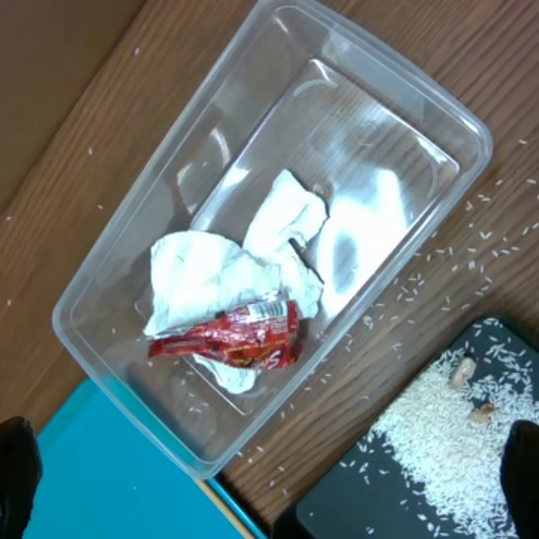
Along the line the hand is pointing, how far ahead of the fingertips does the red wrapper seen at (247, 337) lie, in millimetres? 280 mm
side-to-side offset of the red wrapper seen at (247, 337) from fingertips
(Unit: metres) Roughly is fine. Left 0.02 m
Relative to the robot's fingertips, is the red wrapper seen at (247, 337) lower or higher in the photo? Higher
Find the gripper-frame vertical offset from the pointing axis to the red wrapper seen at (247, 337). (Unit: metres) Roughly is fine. Down 0.16 m
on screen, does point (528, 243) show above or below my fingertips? Above
